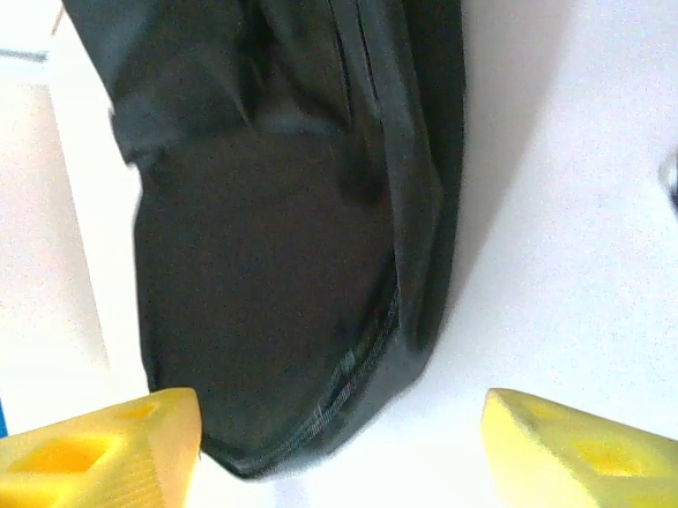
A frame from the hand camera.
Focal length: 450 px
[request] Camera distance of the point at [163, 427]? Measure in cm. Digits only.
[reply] 7.7
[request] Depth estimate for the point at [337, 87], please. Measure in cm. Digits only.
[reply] 21.9
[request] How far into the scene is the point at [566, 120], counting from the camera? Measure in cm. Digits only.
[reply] 16.5
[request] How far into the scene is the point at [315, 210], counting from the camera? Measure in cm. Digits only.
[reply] 24.0
